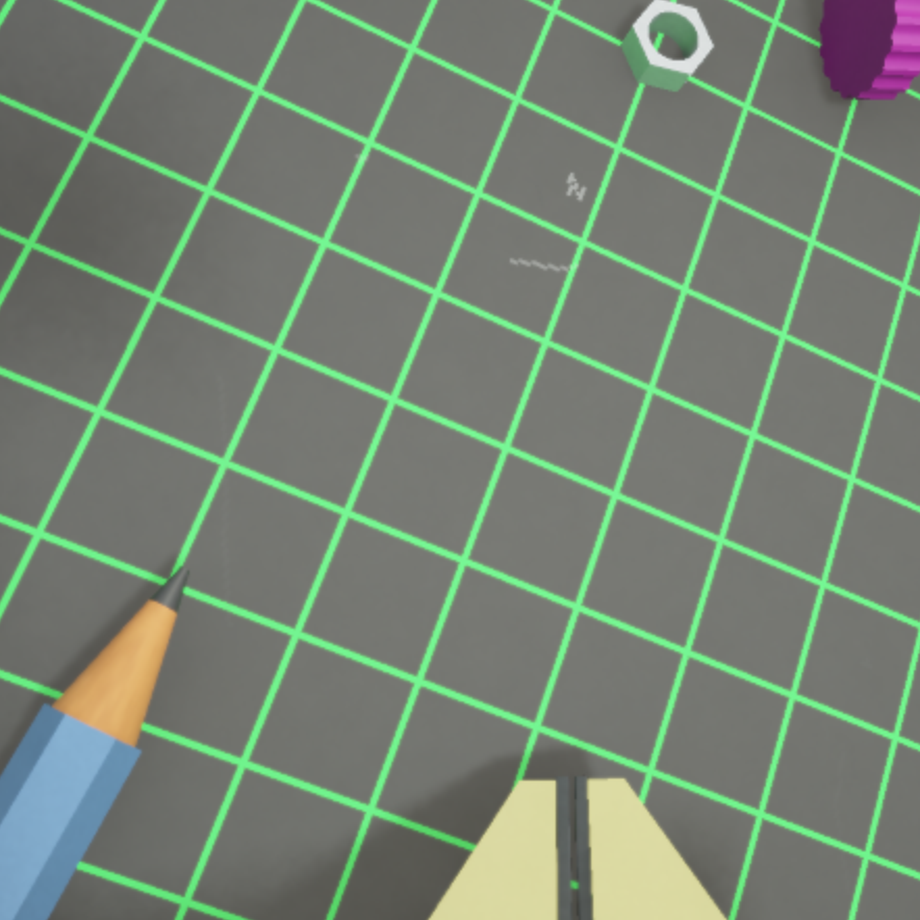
Camera-to-nut at (675, 28) range? Reply in plain English. -> 16.7 centimeters.
if the hand moves 7 centimeters straight ahead, does it still fall short of the spot at (848, 417) -> No.
How much up or down, in tool terms, separates the jaws' aim from the spot at (848, 417)? Reply in plain English. -> Roughly 2.7 centimeters up.
